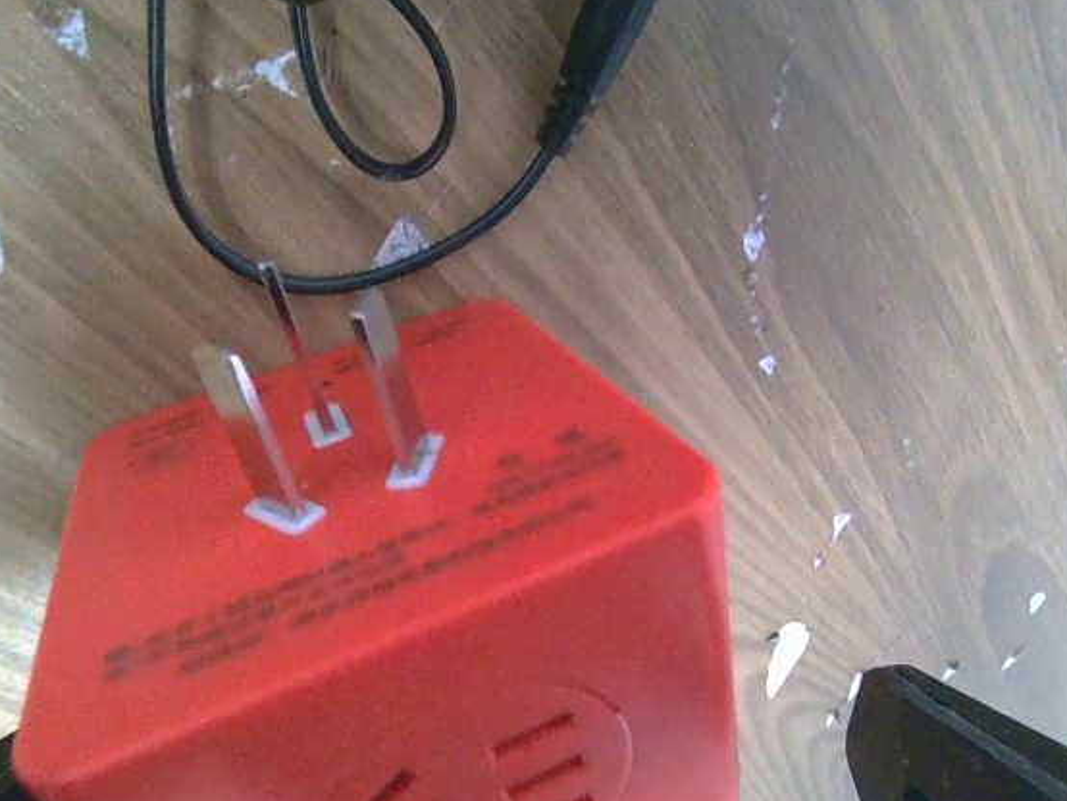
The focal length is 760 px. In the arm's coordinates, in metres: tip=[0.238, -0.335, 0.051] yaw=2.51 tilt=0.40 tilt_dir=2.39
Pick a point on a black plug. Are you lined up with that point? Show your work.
Black plug: pixel (592, 39)
Where the gripper would land: (511, 718)
Error right in the image ~ 0.025 m
Error up in the image ~ 0.076 m
Image right, in the arm's axes = (cos(yaw), sin(yaw)) = (cos(2.51), sin(2.51)) = (-0.807, 0.590)
Image up, in the arm's axes = (-sin(yaw), cos(yaw)) = (-0.590, -0.807)
Move = error right * image right + error up * image up = 0.025 * (-0.807, 0.590) + 0.076 * (-0.590, -0.807) = (-0.065, -0.047) m
Goal = tip + move = (0.238, -0.335) + (-0.065, -0.047) = (0.173, -0.382) m
Distance to move = sqrt((-0.065)**2 + (-0.047)**2) = 0.080 m
Lined up (within 0.02 m)? 0.080 >= 0.02, so no
